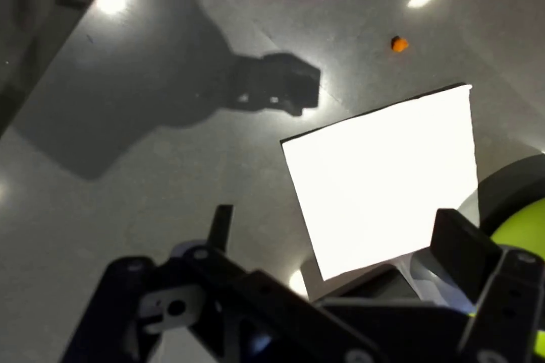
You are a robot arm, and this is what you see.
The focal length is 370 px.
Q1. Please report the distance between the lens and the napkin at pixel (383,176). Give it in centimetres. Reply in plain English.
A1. Measured from the camera, the napkin at pixel (383,176) is 32.9 cm away.

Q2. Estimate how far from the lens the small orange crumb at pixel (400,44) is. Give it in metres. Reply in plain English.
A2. Seen from the camera, the small orange crumb at pixel (400,44) lies at a depth of 0.283 m.

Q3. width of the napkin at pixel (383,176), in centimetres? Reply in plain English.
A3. Width-wise, the napkin at pixel (383,176) comes in at 16.1 cm.

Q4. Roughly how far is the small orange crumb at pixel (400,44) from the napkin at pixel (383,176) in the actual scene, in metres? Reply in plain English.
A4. The direct distance between the small orange crumb at pixel (400,44) and the napkin at pixel (383,176) works out to 0.111 m.

